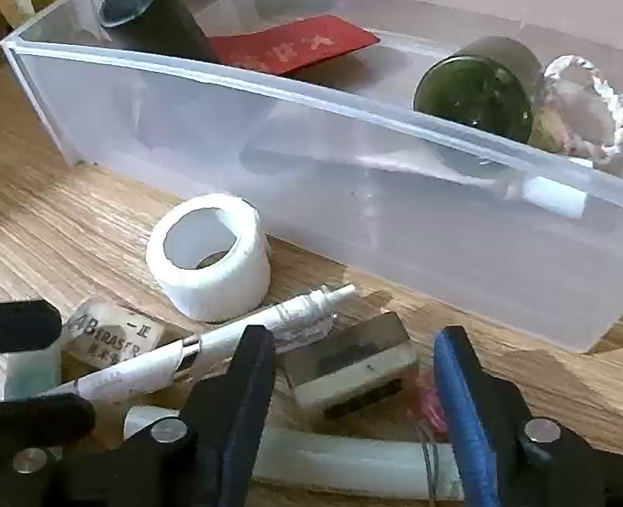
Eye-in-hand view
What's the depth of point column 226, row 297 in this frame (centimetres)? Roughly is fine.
15 centimetres
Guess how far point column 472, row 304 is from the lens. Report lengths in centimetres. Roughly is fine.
14 centimetres
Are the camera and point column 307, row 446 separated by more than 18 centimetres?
Nope
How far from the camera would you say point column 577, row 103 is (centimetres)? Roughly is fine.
19 centimetres
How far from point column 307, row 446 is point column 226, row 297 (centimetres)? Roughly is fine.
6 centimetres
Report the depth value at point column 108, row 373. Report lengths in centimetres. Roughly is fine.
13 centimetres
